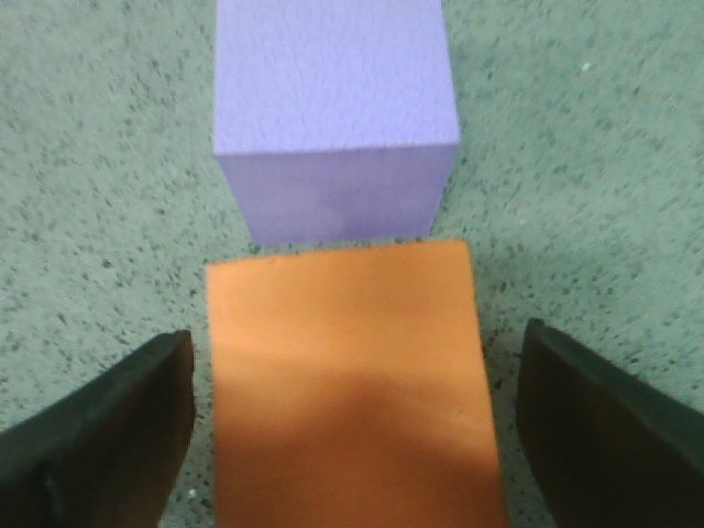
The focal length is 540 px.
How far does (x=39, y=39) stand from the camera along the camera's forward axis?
0.718 feet

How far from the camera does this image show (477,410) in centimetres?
10.8

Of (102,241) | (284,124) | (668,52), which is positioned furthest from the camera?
(668,52)

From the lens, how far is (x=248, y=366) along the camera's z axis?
0.368 ft

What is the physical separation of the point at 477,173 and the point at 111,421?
151 mm

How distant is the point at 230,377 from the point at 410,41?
9.5 centimetres

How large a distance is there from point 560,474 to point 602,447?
0.051 feet

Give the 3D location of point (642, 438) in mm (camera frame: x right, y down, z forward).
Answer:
(39, 27, 73)

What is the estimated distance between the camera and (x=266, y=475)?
0.104 m

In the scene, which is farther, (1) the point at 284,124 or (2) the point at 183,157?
(2) the point at 183,157

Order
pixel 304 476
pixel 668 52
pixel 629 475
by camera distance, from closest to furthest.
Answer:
1. pixel 629 475
2. pixel 304 476
3. pixel 668 52

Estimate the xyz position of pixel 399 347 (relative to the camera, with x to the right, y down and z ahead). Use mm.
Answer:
(10, 23, 113)

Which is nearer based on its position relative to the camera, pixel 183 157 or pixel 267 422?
pixel 267 422

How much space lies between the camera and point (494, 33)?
218 mm

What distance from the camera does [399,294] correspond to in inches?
4.64

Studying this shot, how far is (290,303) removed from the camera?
118 millimetres

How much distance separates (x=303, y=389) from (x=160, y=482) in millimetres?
31

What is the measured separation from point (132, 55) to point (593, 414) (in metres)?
0.207

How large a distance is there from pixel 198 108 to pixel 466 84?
10.3 cm

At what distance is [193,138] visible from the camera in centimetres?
20.2

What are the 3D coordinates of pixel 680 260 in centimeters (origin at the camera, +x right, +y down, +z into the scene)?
(11.0, 0.7, 18.3)

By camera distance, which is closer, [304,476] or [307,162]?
[304,476]

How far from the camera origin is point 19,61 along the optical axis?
21.5 cm
